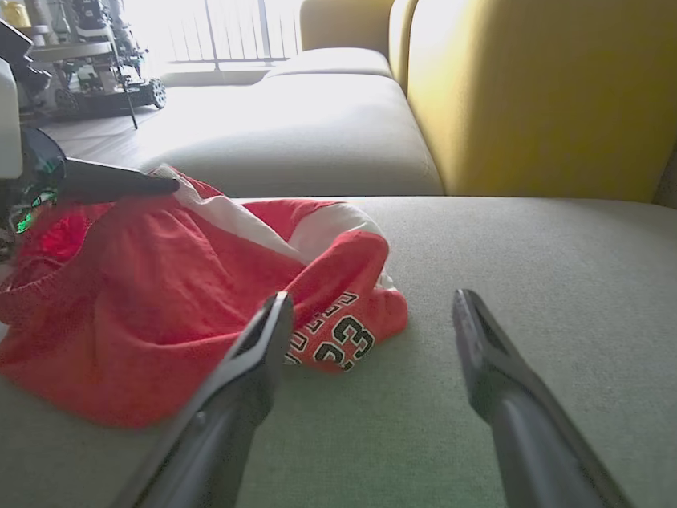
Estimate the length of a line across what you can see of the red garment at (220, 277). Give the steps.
Actual size ~ 24.0 cm
Edges: (6, 336), (380, 234)
Apparent size = sqrt((380 - 6)**2 + (336 - 234)**2) = 388 px
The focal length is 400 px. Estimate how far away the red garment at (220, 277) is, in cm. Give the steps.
Distance from the camera = focal length * actual size / apparent size = 400 * 24.0 / 388 = 24.7 cm
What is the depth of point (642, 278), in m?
0.315
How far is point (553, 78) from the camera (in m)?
0.481
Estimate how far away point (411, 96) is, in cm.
114.4
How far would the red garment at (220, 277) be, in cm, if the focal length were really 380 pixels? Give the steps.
Distance from the camera = focal length * actual size / apparent size = 380 * 24.0 / 388 = 23.5 cm
